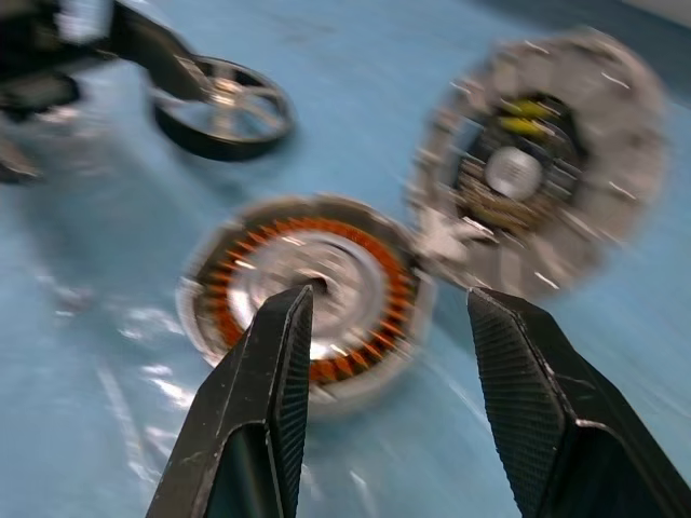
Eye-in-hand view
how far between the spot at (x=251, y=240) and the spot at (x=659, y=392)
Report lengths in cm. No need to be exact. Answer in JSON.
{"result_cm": 19}

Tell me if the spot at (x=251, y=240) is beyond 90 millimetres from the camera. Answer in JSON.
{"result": true}

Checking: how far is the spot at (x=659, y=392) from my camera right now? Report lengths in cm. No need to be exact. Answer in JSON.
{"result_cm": 18}

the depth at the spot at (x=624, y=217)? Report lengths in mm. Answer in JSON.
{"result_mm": 130}

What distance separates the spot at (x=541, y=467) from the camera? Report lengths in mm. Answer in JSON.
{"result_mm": 67}

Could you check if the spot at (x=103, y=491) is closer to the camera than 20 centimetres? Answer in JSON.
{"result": true}

